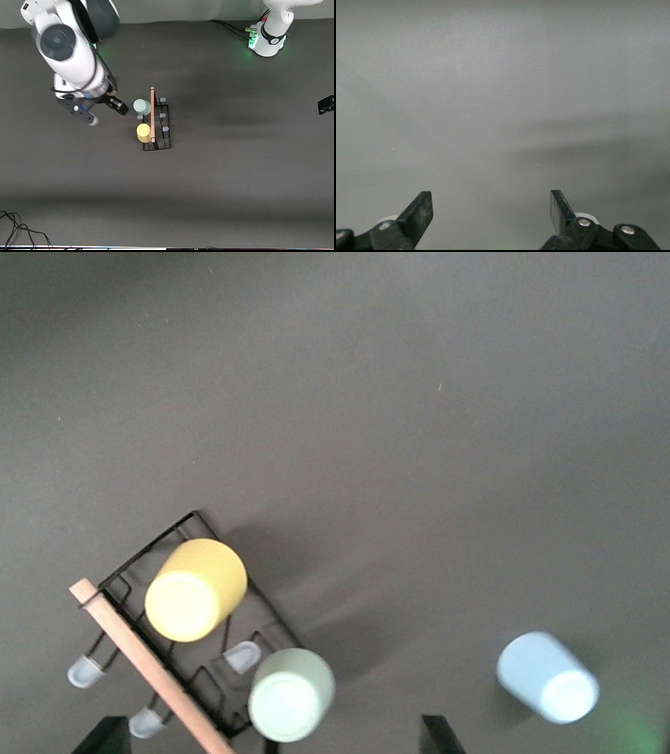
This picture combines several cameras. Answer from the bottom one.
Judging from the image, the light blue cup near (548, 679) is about 0.105 m long.
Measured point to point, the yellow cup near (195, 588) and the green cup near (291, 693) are 0.111 m apart.
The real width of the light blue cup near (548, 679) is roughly 0.072 m.
